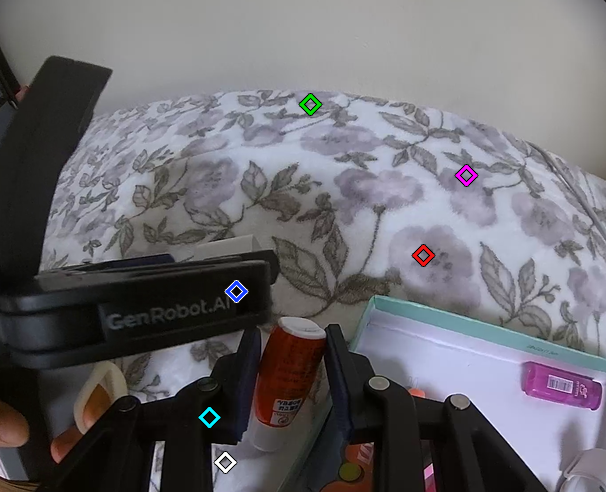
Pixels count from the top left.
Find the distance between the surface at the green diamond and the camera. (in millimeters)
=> approx. 308 millimeters
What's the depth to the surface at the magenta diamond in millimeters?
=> approx. 206 millimeters
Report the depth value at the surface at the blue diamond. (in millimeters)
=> approx. 74 millimeters
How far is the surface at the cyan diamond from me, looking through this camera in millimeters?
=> approx. 62 millimeters
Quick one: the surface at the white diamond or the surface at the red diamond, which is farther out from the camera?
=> the surface at the red diamond
